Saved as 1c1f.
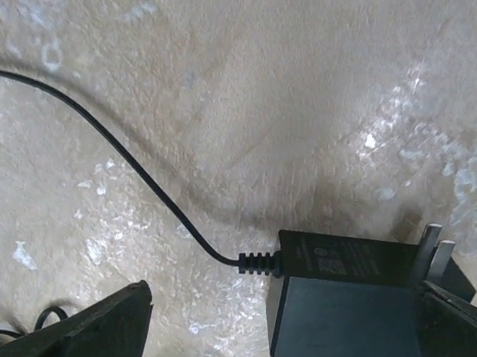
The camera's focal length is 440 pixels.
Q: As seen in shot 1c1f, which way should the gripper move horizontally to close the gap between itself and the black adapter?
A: Right.
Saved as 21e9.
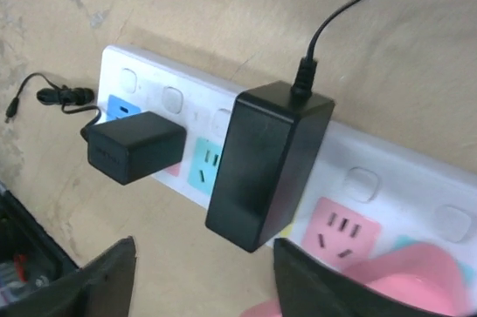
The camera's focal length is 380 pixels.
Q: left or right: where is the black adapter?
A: Left.
